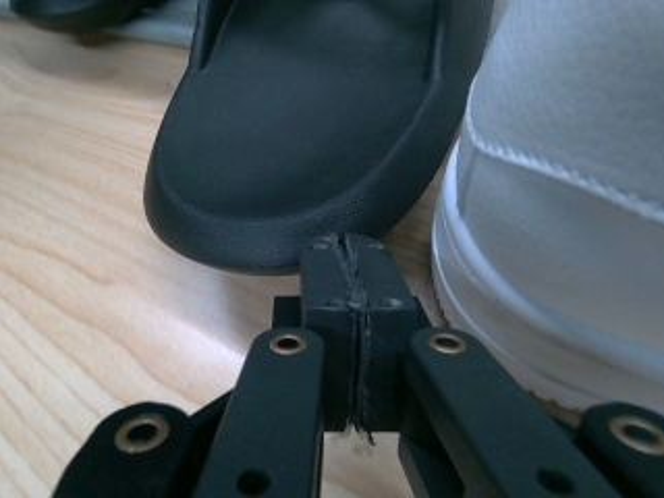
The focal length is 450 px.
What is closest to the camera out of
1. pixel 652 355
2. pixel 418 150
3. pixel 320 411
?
pixel 320 411

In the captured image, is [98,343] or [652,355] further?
[98,343]

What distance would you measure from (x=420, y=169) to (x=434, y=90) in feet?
0.10

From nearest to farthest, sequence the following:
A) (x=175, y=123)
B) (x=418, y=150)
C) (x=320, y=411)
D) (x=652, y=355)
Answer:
1. (x=320, y=411)
2. (x=652, y=355)
3. (x=418, y=150)
4. (x=175, y=123)

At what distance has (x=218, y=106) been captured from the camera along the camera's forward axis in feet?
0.44

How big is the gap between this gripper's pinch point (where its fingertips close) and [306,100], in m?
0.05

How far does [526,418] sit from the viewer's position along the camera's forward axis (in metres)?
0.06

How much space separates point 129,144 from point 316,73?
109 mm

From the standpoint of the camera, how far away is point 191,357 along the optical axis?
141 mm

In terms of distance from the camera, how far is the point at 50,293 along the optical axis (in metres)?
0.16

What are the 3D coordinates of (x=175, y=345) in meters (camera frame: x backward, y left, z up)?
(-0.144, 0.051, -0.032)

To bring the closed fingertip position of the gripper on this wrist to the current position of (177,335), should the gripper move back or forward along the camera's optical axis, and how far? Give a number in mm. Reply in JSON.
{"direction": "forward", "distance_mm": 33}

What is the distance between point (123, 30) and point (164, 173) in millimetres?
173

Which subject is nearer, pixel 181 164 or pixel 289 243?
pixel 289 243

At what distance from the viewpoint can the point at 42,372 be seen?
5.75 inches

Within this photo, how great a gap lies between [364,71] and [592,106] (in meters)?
0.08

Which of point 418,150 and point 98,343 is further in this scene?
point 98,343

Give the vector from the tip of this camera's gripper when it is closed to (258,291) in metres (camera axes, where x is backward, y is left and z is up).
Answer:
(-0.037, 0.026, -0.006)

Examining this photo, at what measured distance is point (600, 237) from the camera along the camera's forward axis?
0.07 metres

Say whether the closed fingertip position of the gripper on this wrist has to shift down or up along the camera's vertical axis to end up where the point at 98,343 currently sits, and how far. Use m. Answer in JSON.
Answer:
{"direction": "down", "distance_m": 0.024}

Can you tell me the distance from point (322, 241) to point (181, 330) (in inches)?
3.07

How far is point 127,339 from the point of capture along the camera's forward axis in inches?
5.81

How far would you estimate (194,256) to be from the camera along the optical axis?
0.11 meters

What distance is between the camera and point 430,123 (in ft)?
0.38

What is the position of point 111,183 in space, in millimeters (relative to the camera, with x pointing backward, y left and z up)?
(-188, 95, 28)

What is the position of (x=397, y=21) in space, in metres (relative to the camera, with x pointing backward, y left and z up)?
(-0.137, -0.020, 0.069)
